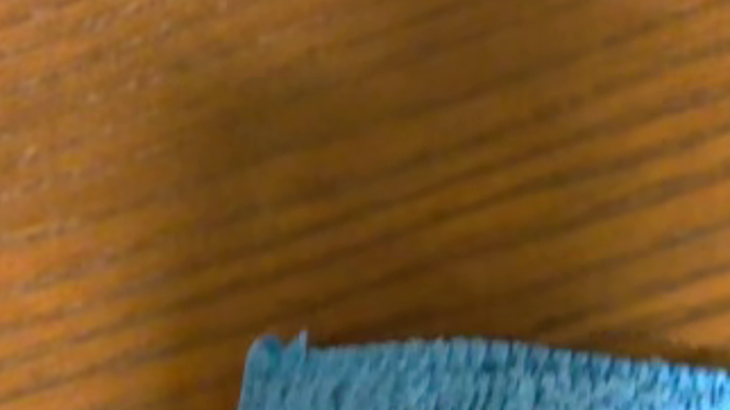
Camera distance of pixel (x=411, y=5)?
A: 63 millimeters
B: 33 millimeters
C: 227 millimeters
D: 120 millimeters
D
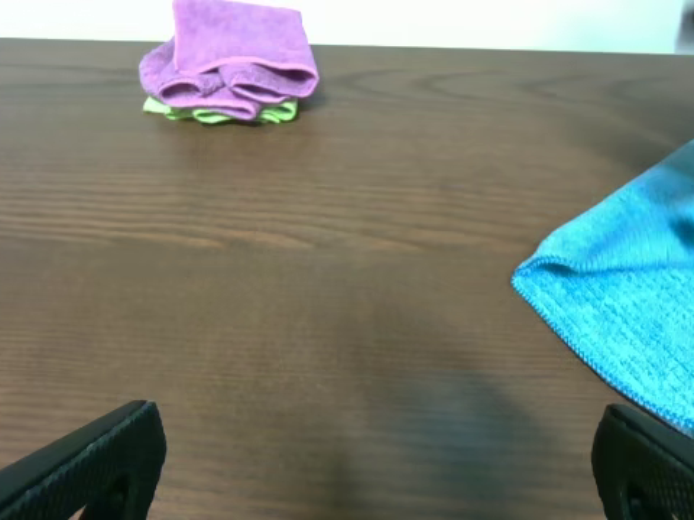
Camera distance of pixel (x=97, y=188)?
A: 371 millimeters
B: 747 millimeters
A
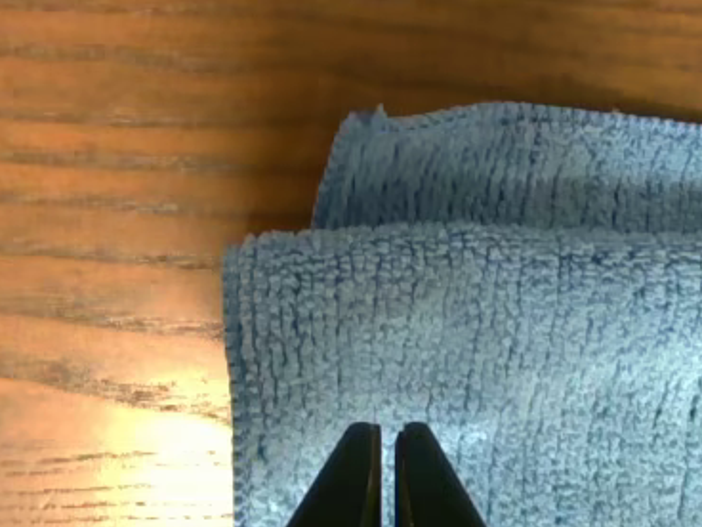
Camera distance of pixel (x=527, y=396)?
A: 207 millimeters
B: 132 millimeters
B
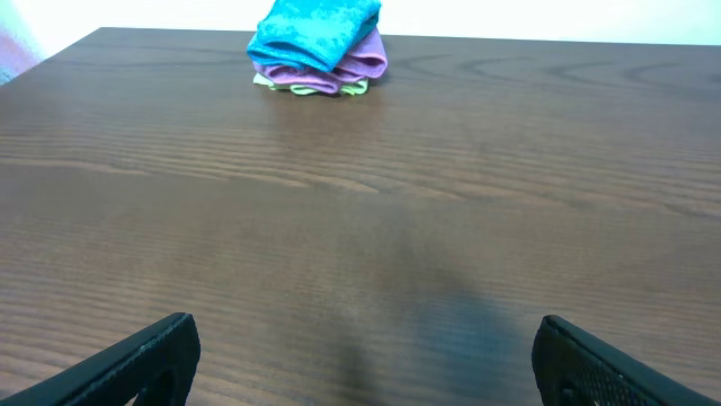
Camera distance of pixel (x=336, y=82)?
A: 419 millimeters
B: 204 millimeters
A
